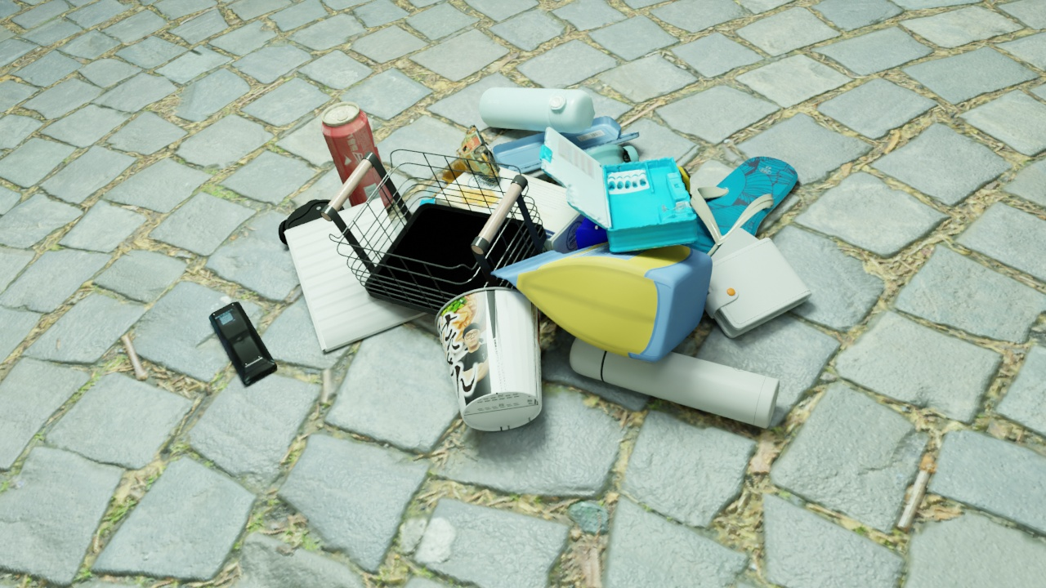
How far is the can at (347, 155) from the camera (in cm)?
109.8
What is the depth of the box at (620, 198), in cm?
85.9
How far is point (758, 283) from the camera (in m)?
0.873
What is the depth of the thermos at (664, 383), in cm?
81.6
